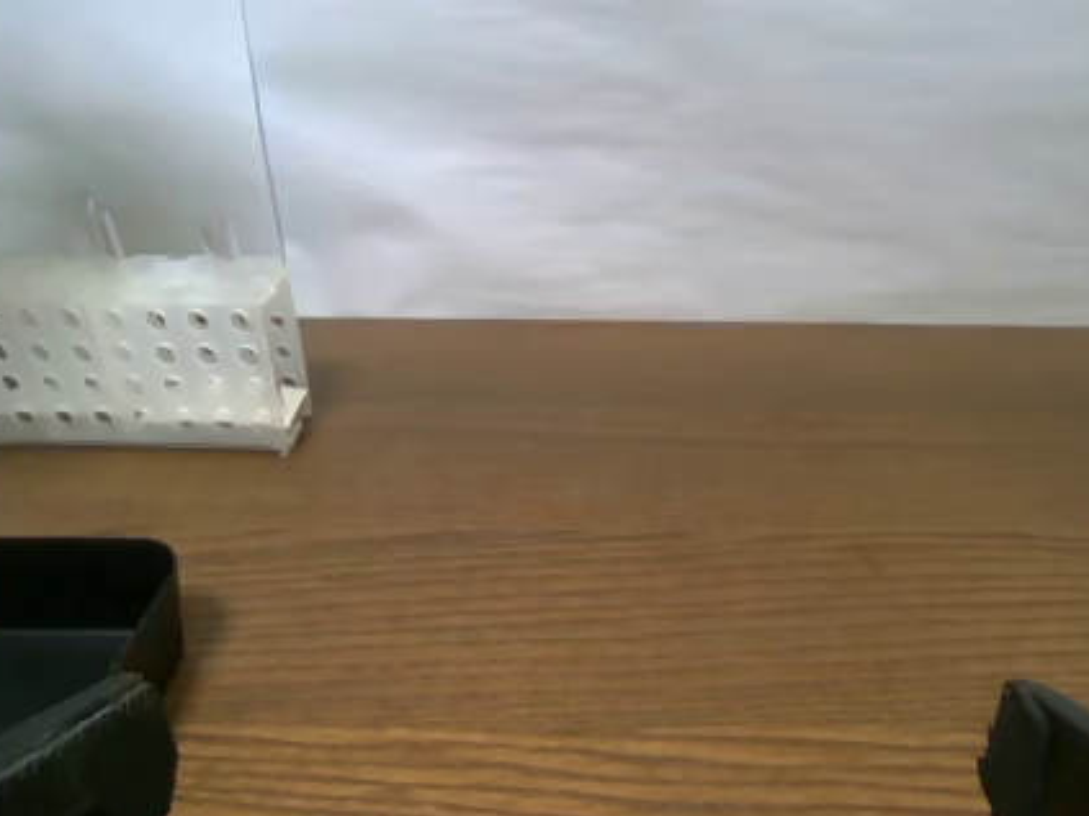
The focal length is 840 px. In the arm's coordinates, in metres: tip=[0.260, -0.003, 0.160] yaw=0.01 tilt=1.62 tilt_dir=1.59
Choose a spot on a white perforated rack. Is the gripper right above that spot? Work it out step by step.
White perforated rack: at (101, 348)
Spot straight below the gripper: below the picture
Error right in the picture: about -0.274 m
Error up in the picture: about 0.321 m
Picture right, in the arm's axes = (cos(yaw), sin(yaw)) = (cos(0.01), sin(0.01)) = (1.000, 0.010)
Picture up, in the arm's axes = (-sin(yaw), cos(yaw)) = (-0.010, 1.000)
Move = error right * picture right + error up * picture up = -0.274 * (1.000, 0.010) + 0.321 * (-0.010, 1.000) = (-0.277, 0.318) m
New position = tip + move = (0.260, -0.003) + (-0.277, 0.318) = (-0.017, 0.315) m
Distance to move = sqrt((-0.277)^2 + 0.318^2) = 0.422 m
Lined up (within 0.02 m)? 0.422 >= 0.02, so no
